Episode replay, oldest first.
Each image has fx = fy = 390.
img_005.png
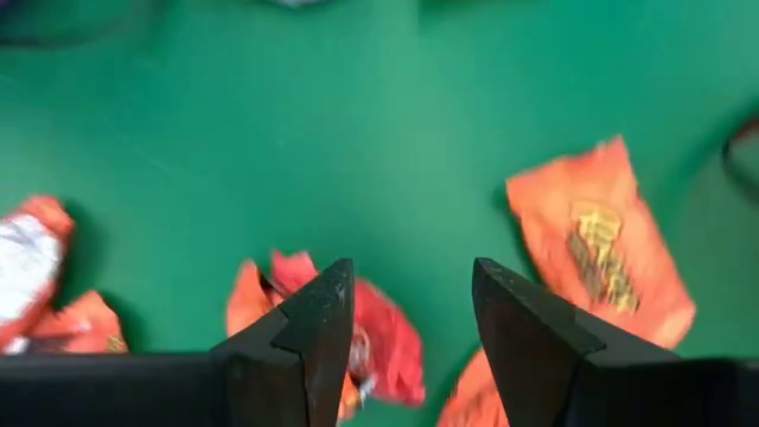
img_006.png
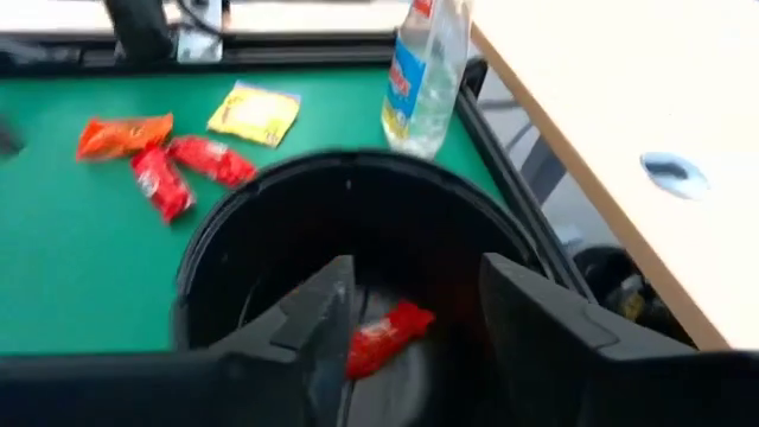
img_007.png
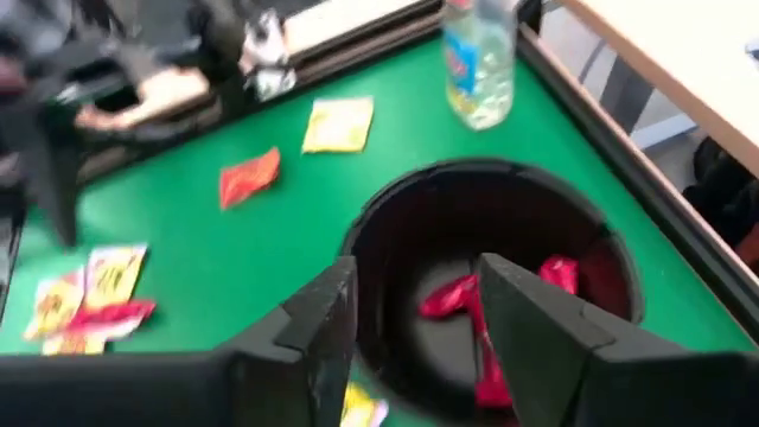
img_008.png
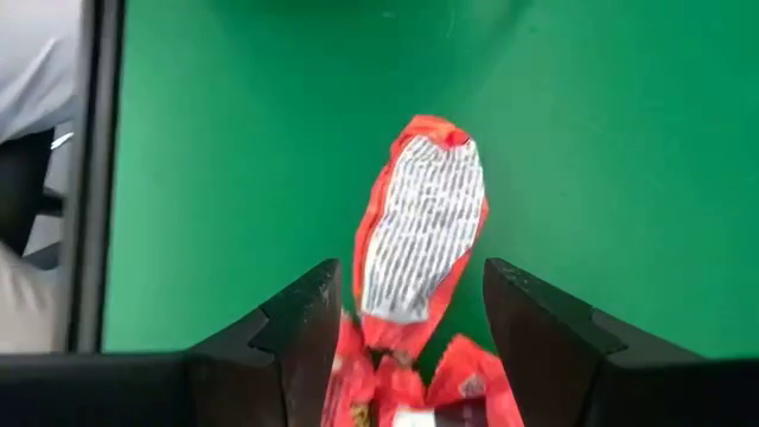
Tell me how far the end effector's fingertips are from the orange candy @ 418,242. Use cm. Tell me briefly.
1.8 cm away.
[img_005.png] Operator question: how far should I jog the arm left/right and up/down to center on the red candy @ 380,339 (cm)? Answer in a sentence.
Go 1.0 cm left and 4.6 cm down.
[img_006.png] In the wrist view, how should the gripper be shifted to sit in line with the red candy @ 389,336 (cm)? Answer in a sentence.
Move 0.3 cm left and 12.9 cm down.
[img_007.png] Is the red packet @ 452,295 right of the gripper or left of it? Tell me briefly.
The red packet @ 452,295? right.
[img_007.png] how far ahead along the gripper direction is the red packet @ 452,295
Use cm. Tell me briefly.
18.6 cm along the approach axis.
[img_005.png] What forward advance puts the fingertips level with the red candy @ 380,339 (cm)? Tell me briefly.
Something like 3.1 cm.
